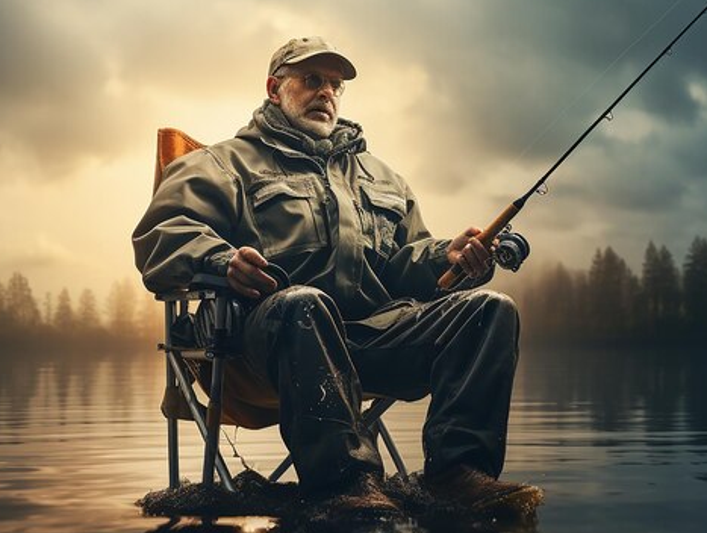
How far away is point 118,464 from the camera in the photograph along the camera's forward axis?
5.25m

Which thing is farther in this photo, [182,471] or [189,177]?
[182,471]

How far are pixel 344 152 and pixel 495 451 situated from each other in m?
1.35

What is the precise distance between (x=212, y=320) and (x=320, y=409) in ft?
1.68

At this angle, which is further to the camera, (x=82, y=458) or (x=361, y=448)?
(x=82, y=458)

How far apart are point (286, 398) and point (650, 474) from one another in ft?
6.67

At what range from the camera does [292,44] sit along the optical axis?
4.17 m

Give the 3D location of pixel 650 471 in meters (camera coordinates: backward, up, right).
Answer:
(-4.76, -0.89, 1.29)

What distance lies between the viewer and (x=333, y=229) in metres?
3.89

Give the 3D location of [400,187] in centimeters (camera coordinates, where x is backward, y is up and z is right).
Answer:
(-434, 31, 18)

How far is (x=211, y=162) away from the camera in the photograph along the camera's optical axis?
13.0 ft

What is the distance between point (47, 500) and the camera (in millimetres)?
3951

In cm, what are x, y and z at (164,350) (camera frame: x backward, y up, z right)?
(-391, -30, -68)

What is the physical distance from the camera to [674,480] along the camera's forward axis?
14.5 ft

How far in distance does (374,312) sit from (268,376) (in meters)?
0.62

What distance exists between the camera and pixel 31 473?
487 cm

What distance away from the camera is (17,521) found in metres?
3.46

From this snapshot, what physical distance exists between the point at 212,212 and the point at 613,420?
5.28 meters

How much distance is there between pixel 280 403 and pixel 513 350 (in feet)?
2.50

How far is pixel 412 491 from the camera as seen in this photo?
11.4 feet

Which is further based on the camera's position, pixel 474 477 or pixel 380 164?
pixel 380 164

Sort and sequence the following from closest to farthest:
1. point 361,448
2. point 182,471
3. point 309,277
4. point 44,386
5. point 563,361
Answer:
point 361,448
point 309,277
point 182,471
point 44,386
point 563,361

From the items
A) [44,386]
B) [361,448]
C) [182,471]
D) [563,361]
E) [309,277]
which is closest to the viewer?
[361,448]
